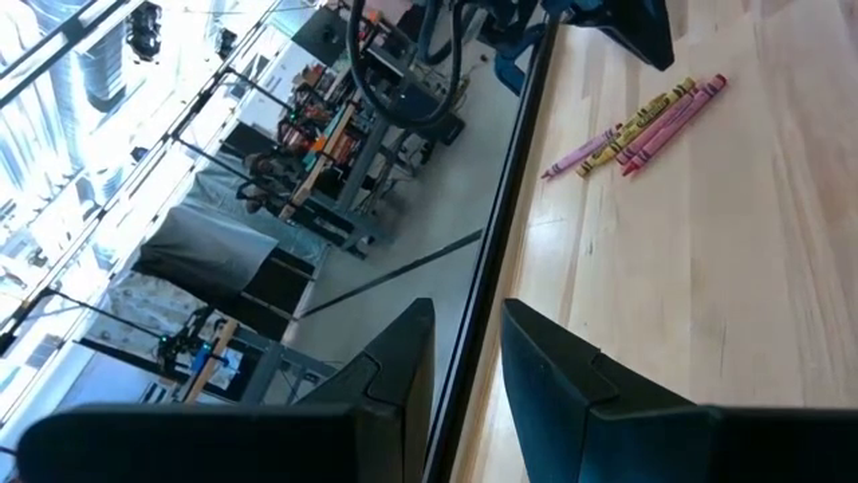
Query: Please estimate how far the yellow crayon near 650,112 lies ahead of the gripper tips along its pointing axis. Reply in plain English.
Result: The yellow crayon near 650,112 is 269 millimeters ahead.
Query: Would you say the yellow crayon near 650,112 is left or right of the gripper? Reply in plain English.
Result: Right for the yellow crayon near 650,112.
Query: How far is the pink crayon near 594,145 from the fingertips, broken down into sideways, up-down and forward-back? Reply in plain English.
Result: Looks like 138 millimeters right, 6 millimeters up and 309 millimeters forward.
